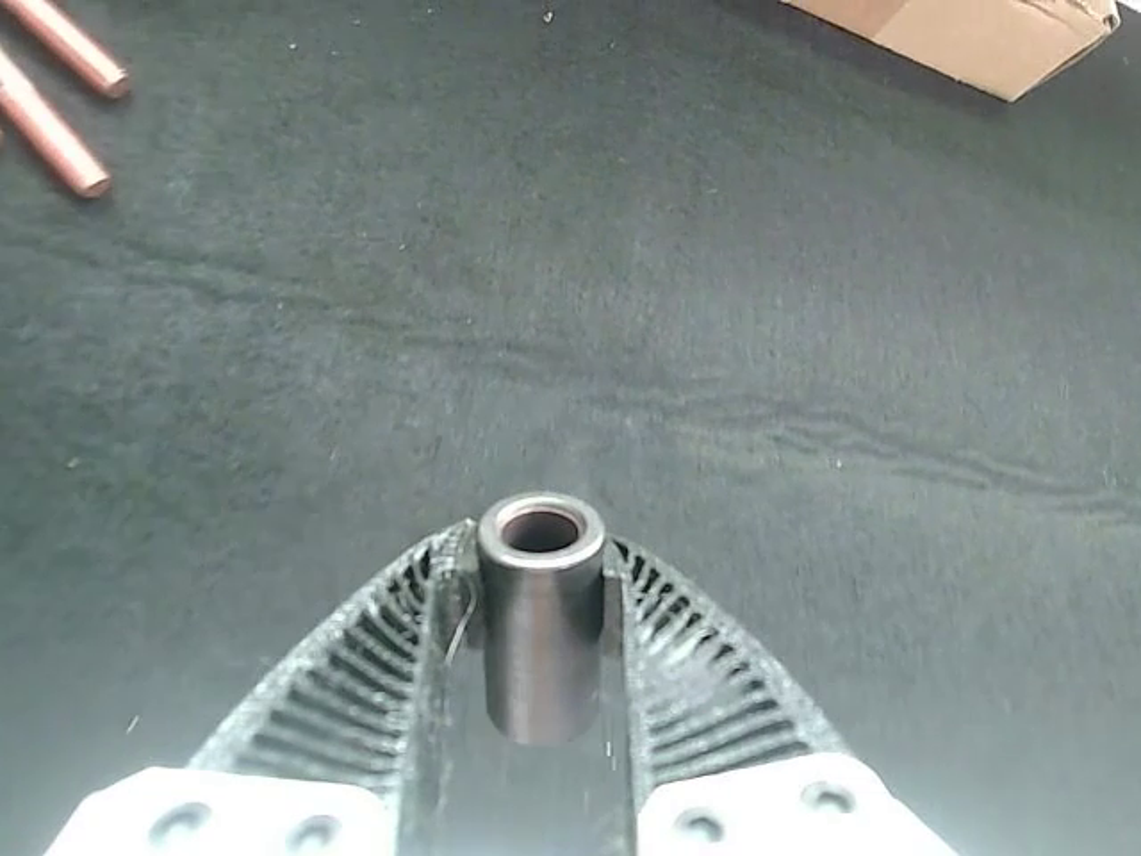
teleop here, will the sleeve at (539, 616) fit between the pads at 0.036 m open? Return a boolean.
true
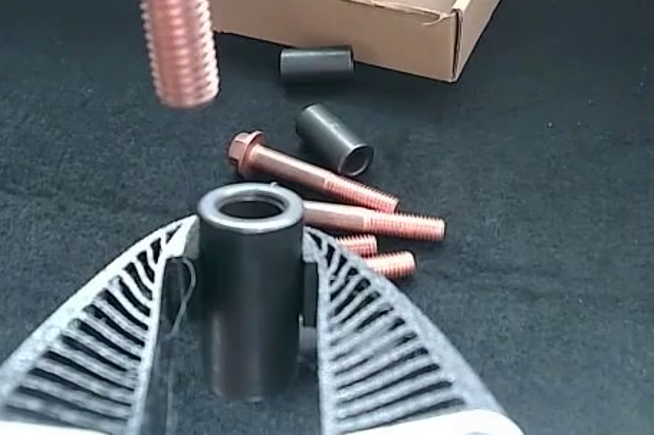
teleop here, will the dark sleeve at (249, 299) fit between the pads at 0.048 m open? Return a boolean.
true
